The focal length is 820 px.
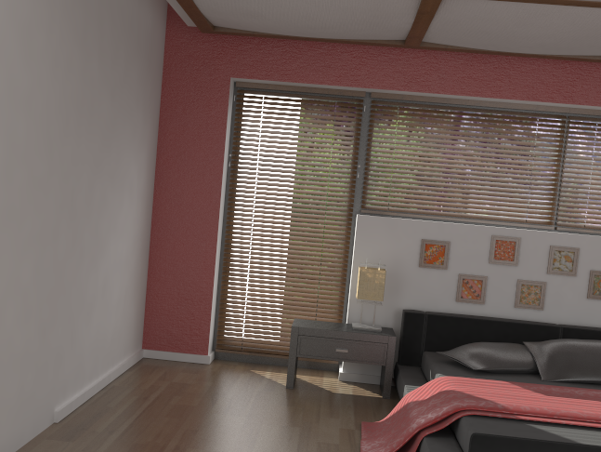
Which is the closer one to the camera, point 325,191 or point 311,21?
point 311,21

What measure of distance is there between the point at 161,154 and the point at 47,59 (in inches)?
91.6

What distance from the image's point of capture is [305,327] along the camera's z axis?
5478 mm

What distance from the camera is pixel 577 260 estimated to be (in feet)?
19.1

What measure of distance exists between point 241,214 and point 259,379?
4.20 ft

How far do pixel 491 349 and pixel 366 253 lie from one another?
118 cm

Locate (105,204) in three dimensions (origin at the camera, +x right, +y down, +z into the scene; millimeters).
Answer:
(-1147, -128, 4825)

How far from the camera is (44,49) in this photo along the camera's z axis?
368cm

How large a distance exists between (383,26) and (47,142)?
2251 mm

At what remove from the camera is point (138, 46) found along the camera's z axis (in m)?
5.30

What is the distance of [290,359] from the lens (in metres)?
5.49

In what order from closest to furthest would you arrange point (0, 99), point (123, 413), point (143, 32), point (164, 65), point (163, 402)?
1. point (0, 99)
2. point (123, 413)
3. point (163, 402)
4. point (143, 32)
5. point (164, 65)

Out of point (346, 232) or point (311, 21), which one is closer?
point (311, 21)

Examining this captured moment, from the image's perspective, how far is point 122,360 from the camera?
551cm

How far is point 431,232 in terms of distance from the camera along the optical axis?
587cm

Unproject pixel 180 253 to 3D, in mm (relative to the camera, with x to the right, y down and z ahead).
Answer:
(-884, 203, 6053)

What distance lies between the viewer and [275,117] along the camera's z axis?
20.3 ft

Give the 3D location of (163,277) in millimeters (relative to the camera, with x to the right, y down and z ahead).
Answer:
(-1019, 382, 6063)

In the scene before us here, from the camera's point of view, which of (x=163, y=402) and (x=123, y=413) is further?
(x=163, y=402)

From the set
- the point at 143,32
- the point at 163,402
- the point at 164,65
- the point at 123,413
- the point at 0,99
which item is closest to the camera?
the point at 0,99

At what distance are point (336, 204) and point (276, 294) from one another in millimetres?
814

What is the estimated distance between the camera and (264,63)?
600 centimetres

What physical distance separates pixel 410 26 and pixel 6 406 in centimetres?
320
